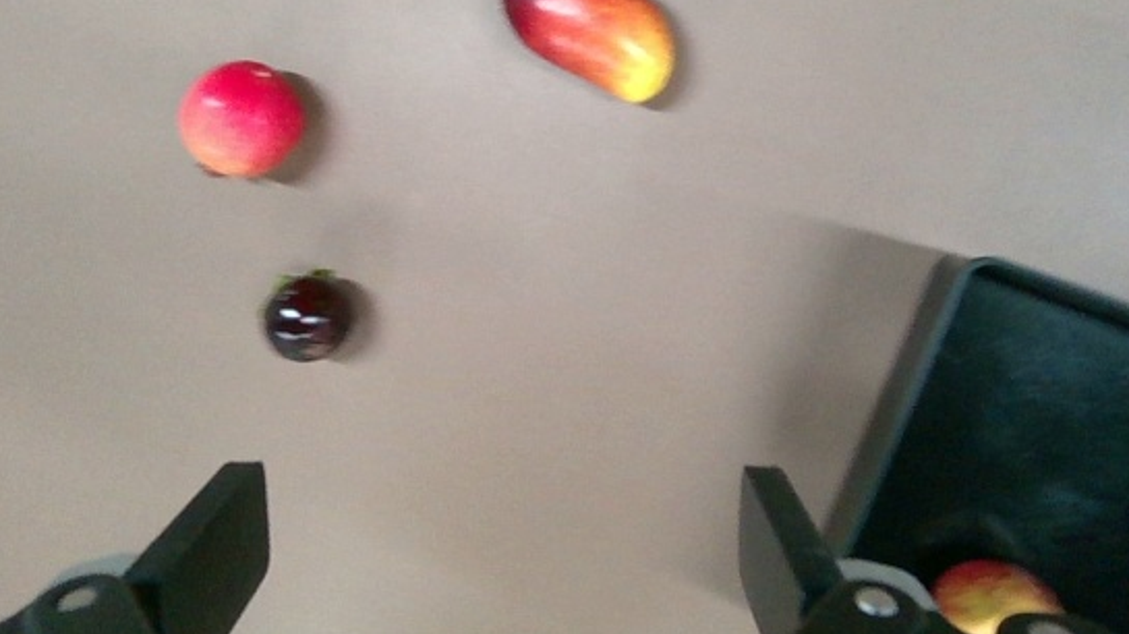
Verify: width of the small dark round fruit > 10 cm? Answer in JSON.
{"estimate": false}
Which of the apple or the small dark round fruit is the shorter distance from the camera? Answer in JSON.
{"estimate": "apple"}
